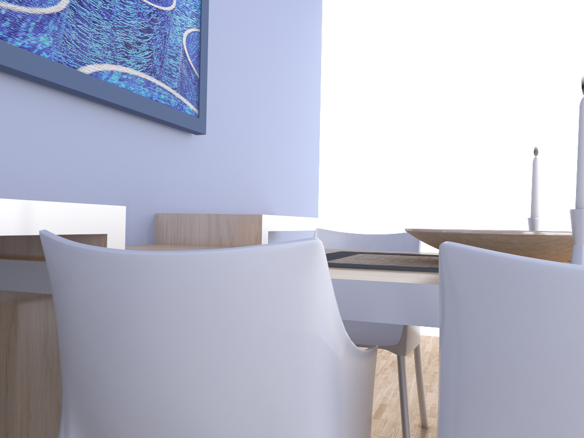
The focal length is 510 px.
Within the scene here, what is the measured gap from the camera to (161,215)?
200 centimetres

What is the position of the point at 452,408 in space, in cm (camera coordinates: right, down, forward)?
(18, 22, 58)

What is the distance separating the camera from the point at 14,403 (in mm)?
1161

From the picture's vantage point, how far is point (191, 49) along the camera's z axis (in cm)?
211

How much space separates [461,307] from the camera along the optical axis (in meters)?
0.55

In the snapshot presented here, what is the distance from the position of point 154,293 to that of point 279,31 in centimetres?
290

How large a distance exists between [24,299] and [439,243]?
37.6 inches

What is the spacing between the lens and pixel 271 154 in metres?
3.13

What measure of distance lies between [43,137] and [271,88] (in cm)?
182

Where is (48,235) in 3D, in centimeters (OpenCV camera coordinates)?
(-35, 2, 72)

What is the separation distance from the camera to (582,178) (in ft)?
2.71

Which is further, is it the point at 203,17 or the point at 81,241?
the point at 203,17

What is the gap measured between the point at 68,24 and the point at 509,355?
148 cm

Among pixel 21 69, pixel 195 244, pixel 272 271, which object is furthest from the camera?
pixel 195 244

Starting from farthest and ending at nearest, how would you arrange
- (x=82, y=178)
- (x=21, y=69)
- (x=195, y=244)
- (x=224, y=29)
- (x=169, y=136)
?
1. (x=224, y=29)
2. (x=169, y=136)
3. (x=195, y=244)
4. (x=82, y=178)
5. (x=21, y=69)

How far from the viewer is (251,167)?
2847 millimetres

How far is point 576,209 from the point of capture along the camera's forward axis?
2.73 ft

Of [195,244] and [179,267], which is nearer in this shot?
[179,267]

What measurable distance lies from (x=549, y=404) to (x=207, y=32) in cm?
209

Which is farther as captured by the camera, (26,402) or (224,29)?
(224,29)

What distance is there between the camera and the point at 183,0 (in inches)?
80.6

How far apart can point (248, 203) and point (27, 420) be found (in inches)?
70.6

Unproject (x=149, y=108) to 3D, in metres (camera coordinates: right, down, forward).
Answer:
(-0.52, -0.40, 1.84)
